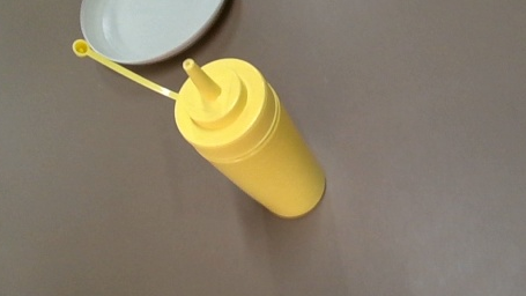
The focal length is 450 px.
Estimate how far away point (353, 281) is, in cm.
37.3
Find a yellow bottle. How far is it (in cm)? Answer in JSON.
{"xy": [231, 117], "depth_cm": 25.9}
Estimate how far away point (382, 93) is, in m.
0.423
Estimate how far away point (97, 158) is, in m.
0.496
